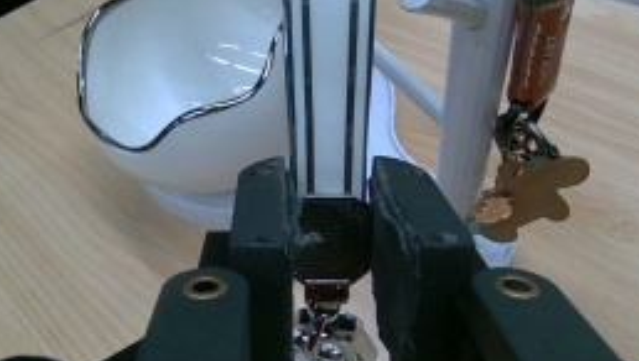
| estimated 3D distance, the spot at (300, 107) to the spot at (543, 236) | 0.212 m |
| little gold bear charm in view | yes |
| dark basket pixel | can't see any dark basket |
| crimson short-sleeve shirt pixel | not in this picture |
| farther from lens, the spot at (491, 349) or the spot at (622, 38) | the spot at (622, 38) |
